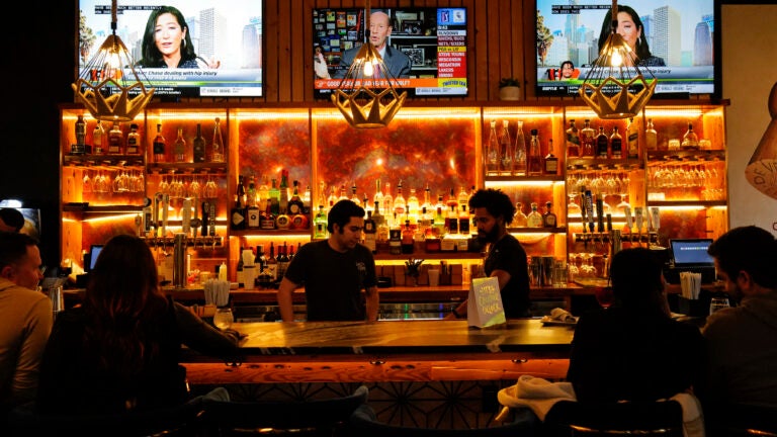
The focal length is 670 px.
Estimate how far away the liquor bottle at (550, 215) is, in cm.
551.6
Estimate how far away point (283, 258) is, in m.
5.355
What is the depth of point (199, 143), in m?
5.531
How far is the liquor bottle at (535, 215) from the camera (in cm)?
551.2
